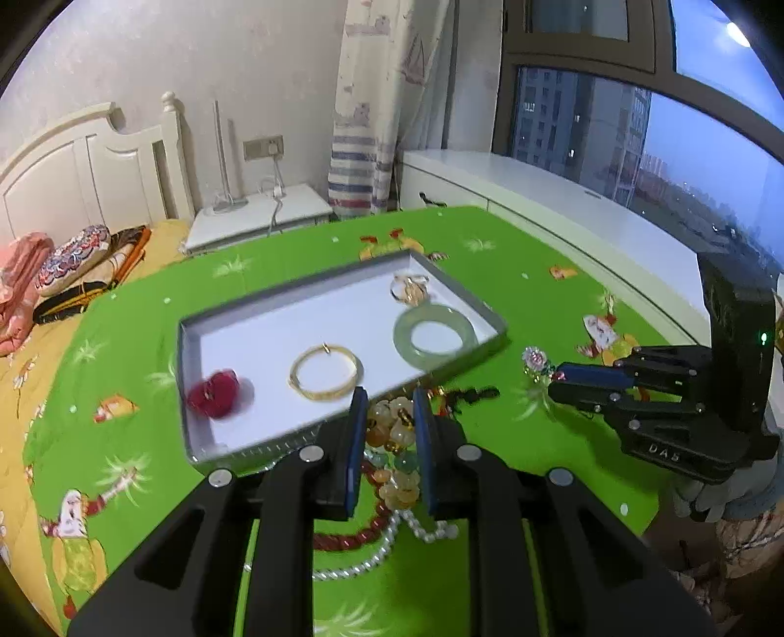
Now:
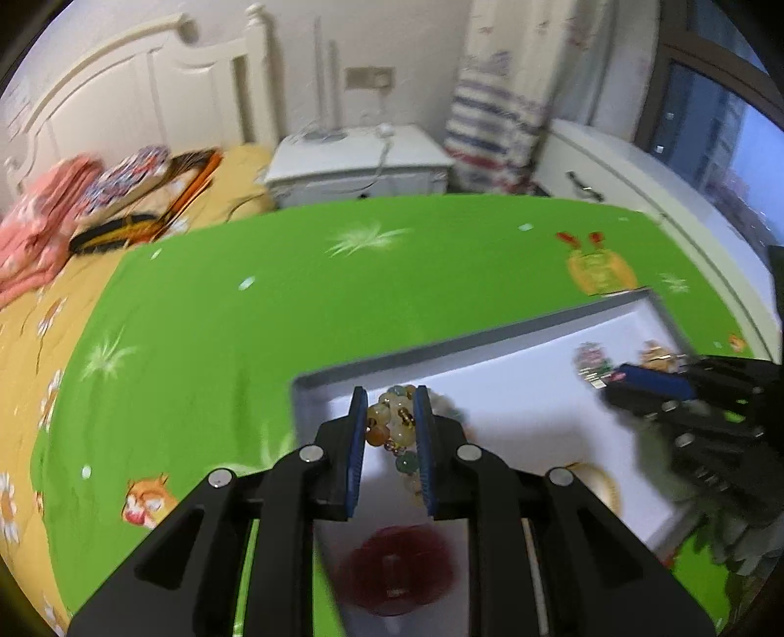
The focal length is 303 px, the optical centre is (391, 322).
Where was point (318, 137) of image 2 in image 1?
[226, 206]
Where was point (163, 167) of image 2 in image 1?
[105, 243]
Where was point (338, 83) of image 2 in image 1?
[238, 156]
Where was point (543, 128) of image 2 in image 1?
[397, 162]
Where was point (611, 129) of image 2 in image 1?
[466, 145]
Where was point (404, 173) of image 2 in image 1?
[293, 226]
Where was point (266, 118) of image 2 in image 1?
[183, 194]
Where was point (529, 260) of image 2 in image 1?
[330, 257]
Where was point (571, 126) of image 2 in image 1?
[416, 155]
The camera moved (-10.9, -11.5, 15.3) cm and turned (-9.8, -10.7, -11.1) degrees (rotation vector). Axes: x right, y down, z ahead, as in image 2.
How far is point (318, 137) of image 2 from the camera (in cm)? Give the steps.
Match in image 1: (226, 206)
Lens distortion: too large to triangulate
Estimated depth ≈ 86.3 cm
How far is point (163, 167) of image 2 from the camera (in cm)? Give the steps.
Match in image 1: (105, 243)
Lens distortion: too large to triangulate
Estimated depth ≈ 58.8 cm
